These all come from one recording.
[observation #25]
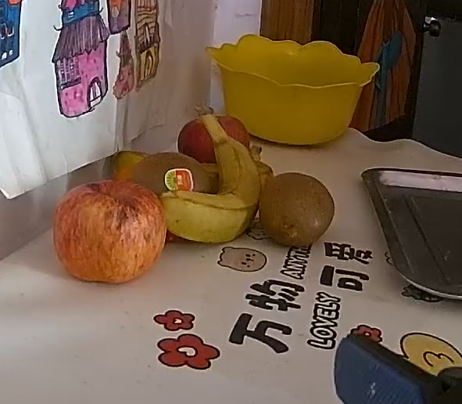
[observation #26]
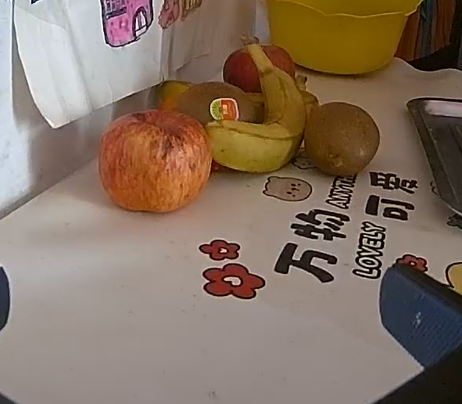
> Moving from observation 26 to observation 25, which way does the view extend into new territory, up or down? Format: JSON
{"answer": "up"}
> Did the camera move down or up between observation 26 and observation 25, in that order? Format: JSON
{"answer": "up"}
